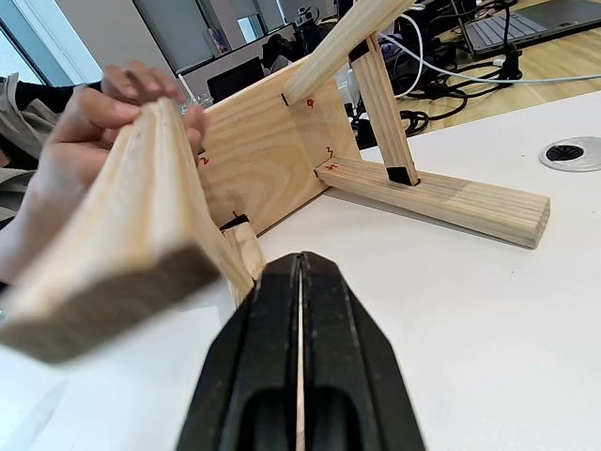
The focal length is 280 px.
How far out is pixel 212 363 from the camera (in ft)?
0.198

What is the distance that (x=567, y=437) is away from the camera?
119 millimetres

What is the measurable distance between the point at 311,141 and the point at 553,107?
273 millimetres

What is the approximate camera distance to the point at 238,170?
29.6 centimetres

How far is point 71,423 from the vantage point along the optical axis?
227 mm

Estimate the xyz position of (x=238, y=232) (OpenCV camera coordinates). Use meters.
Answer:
(-0.061, -0.010, 0.282)

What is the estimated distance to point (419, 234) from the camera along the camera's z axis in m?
0.243

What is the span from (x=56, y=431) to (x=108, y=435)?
63 millimetres

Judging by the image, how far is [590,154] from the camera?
0.240m

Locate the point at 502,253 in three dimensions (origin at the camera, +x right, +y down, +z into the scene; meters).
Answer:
(0.141, 0.008, 0.200)

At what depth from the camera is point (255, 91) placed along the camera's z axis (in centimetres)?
28.2

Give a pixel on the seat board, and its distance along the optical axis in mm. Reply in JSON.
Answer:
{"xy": [273, 154], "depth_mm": 306}

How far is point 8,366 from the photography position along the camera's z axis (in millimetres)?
327

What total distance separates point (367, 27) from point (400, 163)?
10.2 centimetres

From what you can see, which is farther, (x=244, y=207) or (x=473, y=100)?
(x=473, y=100)

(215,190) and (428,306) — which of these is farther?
(215,190)

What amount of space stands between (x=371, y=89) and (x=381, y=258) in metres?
0.132

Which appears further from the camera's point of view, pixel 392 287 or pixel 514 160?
pixel 514 160
